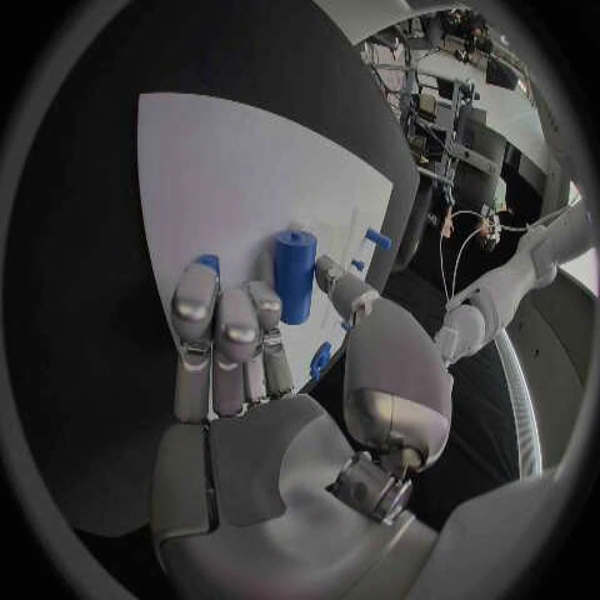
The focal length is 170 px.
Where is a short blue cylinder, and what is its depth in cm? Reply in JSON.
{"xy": [294, 250], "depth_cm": 12.1}
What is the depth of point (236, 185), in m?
0.091
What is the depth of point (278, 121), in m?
0.087
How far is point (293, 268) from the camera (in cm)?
12.8
